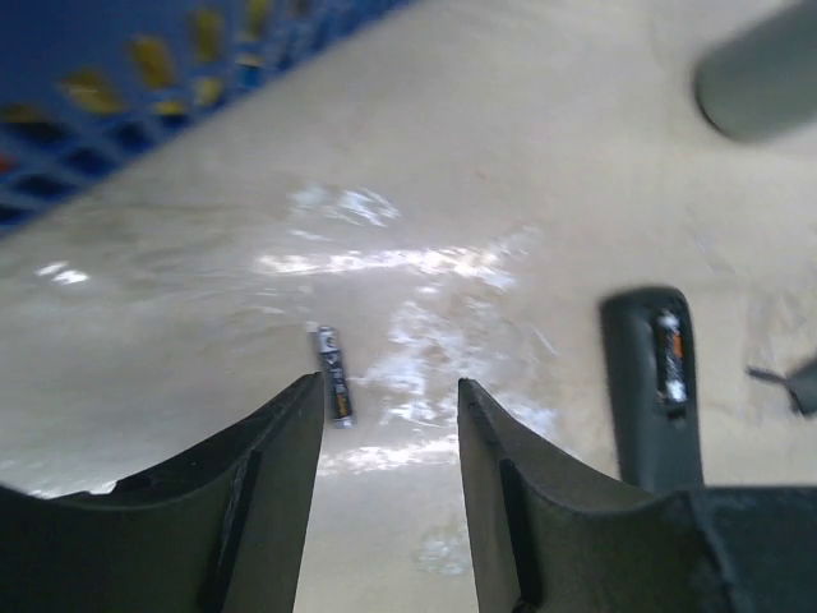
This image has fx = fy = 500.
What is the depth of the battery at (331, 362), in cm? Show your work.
Actual size ≈ 4.4 cm
Edge pixels: (324, 326), (344, 426)
Apparent size = √((344 − 324)² + (426 − 326)²) = 102 px
Depth = focal length × actual size ÷ apparent size = 500 × 4.4 ÷ 102 = 21.6 cm
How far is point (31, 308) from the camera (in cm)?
18.0
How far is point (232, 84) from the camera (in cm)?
17.5
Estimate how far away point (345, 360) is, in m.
0.215
